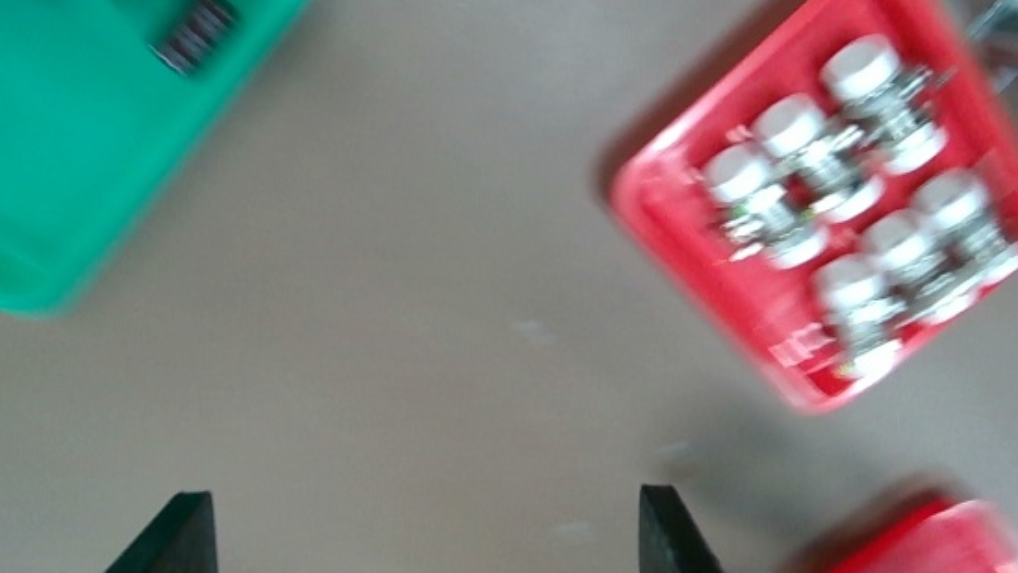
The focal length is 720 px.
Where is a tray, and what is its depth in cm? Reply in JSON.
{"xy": [764, 306], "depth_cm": 62.2}
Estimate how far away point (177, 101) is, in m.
0.468
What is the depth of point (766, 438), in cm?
69.4
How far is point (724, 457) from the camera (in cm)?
69.6
